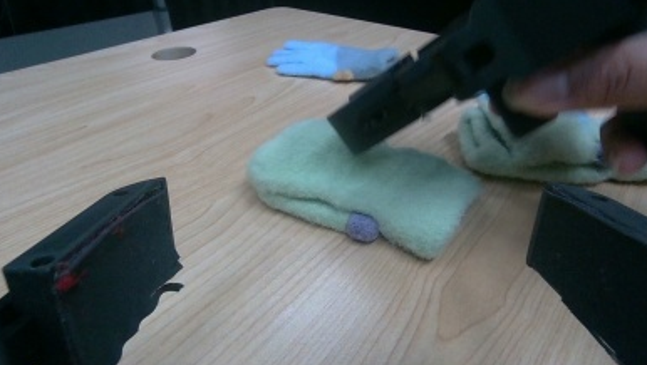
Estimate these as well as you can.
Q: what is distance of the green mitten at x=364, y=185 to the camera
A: 181 mm.
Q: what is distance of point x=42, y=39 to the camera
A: 1186 mm.
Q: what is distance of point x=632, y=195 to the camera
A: 205 mm.
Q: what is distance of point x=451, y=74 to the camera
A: 120 mm.
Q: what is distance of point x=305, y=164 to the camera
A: 189 mm.
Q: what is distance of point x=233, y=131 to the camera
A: 265 mm.
